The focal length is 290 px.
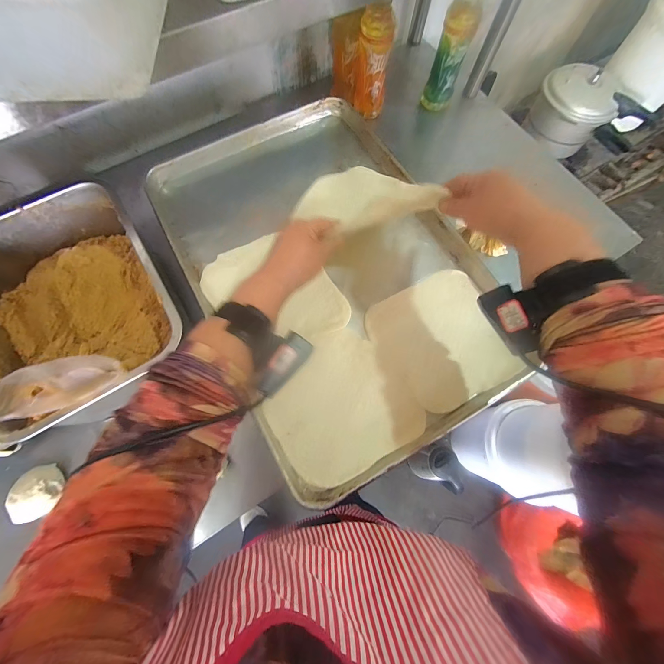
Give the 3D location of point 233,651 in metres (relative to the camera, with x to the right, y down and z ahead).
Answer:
(-0.054, 0.174, 0.156)

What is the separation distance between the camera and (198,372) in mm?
240

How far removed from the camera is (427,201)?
35.1cm

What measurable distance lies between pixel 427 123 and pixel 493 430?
0.915 metres

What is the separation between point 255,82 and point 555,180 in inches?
29.44

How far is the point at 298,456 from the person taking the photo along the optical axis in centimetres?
38.0

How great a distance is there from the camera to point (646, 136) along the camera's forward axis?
48.75 inches

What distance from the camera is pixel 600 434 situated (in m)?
0.223

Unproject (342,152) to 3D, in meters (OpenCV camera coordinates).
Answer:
(0.020, -0.344, 0.549)

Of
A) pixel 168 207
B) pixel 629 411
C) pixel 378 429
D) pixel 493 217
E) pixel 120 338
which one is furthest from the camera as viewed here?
pixel 168 207

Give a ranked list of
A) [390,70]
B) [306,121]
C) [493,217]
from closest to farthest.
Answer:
1. [493,217]
2. [306,121]
3. [390,70]

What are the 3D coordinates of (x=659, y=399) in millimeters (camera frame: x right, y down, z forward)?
(225, 46, 196)

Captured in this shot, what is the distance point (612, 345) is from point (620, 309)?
0.028 m

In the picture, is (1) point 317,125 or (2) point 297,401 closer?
(2) point 297,401

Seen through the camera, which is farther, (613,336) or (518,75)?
(518,75)

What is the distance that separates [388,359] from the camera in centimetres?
41.9

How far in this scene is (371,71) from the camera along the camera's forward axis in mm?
616

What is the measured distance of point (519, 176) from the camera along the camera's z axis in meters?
0.667

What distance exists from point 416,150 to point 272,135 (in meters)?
0.435

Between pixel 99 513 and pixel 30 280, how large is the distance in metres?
0.507

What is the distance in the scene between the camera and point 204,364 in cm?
24.5

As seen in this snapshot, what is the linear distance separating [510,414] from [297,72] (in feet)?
3.834

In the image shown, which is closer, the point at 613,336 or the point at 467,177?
the point at 613,336
